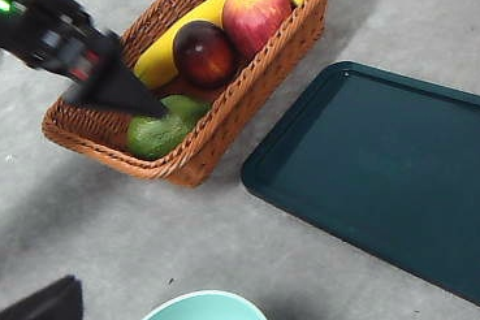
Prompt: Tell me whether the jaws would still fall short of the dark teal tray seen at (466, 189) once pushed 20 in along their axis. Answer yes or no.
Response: no

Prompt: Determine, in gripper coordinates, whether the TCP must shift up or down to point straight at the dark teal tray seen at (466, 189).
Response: down

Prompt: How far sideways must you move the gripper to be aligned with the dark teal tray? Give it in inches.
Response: 4.9 in to the right

